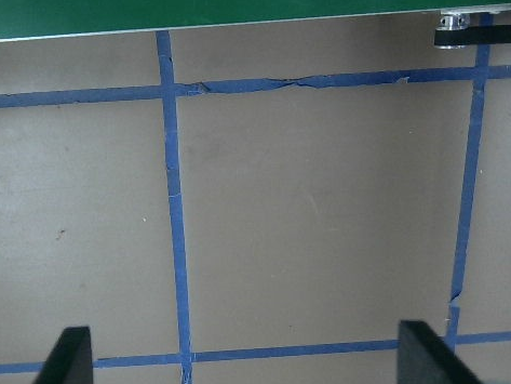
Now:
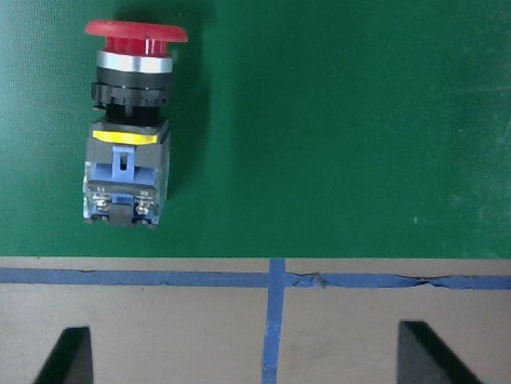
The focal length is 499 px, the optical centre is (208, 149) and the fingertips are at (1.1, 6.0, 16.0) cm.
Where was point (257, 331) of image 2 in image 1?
[158, 137]
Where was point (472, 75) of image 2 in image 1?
out of view
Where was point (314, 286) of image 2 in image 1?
[200, 93]
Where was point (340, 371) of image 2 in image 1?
[232, 168]
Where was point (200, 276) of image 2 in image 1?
[105, 92]
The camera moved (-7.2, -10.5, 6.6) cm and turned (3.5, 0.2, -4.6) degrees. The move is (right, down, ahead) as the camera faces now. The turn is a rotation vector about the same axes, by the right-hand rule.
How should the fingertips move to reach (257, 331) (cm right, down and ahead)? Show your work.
Same point in image 1: (158, 137)
Lens distortion: small
Corrected for the turn = (158, 137) rotated by (-3.5, -0.2, 4.6) degrees = (156, 163)
Disparity in y = 163 - 331 = -168 px
Pixels from centre = 163 - 149 = 14 px
Depth = (focal length · move down - pixels from centre · move ahead) / disparity = (499 · (-10.5) - 14 · 6.6) / (-168) = (-5239.5 - 92.4) / (-168) = -5331.9 / (-168) = 31.7 cm
Right of the camera = (x - centre x) · depth / focal length = (257 - 208) · 31.7 / 499 = 3.1 cm
Down from the camera = (y - centre y) · depth / focal length = (331 - 149) · 31.7 / 499 = 11.6 cm
Offset = (right, down, depth) - fingertips = (3.1, 11.6, 31.7) - (1.1, 6.0, 16.0) = (2.0, 5.6, 15.7) cm
Is that point where the fingertips would close? no
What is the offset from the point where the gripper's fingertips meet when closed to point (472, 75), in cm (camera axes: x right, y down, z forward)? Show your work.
Same point in image 1: out of view, so can't triangulate
Depth ≈ 21.3 cm
Right of the camera = (x - centre x) · depth / focal length = (472 - 208) · 21.3 / 499 = 11.3 cm
Down from the camera = (y - centre y) · depth / focal length = (75 - 149) · 21.3 / 499 = -3.2 cm
Offset = (right, down, depth) - fingertips = (11.3, -3.2, 21.3) - (1.1, 6.0, 16.0) = (10.2, -9.2, 5.3) cm
Is that point where the fingertips would close? no
